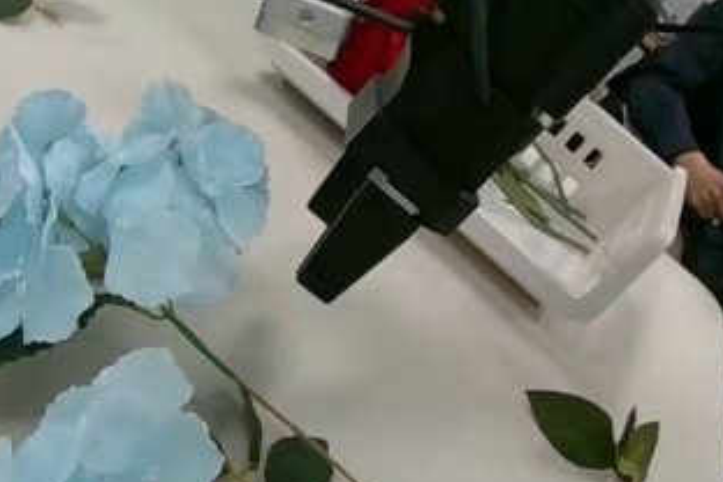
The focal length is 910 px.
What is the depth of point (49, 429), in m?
0.274
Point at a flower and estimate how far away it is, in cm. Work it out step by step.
Position in the image: (181, 200)
Edges: (103, 161), (241, 250)
Apparent span = sqrt((241 - 103)**2 + (250 - 161)**2) = 164 px
Real span ~ 6.7 cm
Distance from the camera = focal length * real span / apparent span = 910 * 6.7 / 164 = 37.2 cm
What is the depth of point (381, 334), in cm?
57.5
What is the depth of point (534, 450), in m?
0.587
